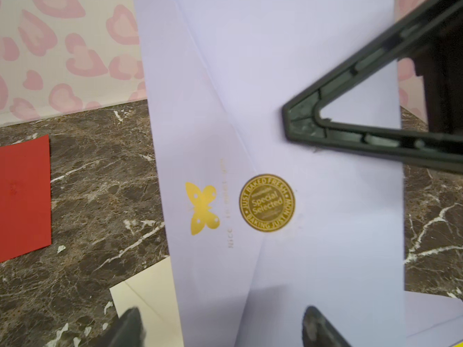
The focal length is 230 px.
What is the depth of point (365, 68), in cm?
8.5
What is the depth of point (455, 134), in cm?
8.5
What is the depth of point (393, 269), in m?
0.100
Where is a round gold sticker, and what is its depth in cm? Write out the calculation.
Position in the image: (266, 204)
Opposite edges: (239, 203), (294, 203)
Span in pixels = 294 − 239 = 55 px
Physical span ≈ 2.4 cm
Depth = focal length × physical span / span in pixels = 230 × 2.4 / 55 = 10.0 cm
